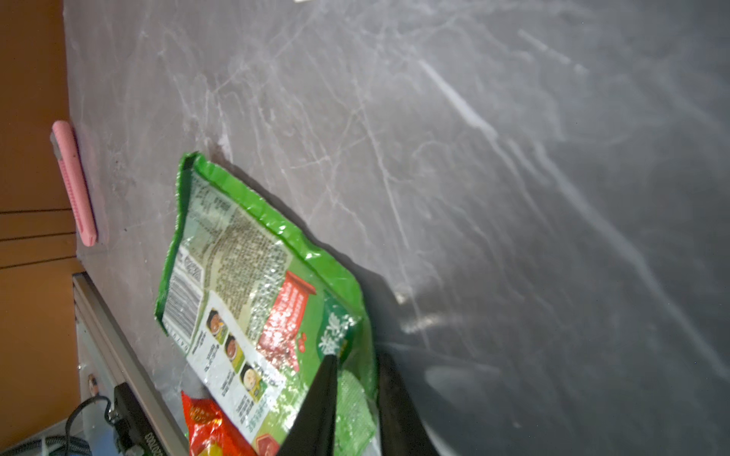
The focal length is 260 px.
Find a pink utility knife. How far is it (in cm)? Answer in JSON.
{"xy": [62, 133], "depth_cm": 30.0}
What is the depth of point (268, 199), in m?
0.125
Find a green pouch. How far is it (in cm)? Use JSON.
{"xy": [259, 301], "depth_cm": 11.9}
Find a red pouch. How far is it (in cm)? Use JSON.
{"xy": [216, 439], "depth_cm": 15.8}
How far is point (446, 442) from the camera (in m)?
0.087
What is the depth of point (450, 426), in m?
0.086
